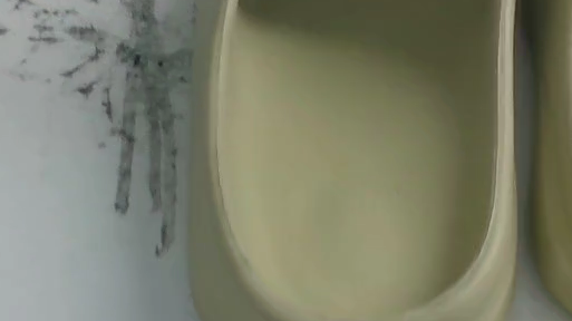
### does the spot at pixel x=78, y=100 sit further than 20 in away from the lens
nope

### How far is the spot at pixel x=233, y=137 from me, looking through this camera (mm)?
284 mm, roughly.

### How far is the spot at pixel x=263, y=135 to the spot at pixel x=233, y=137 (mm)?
Approximately 15 mm.

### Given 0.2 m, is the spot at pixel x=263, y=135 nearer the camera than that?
nope

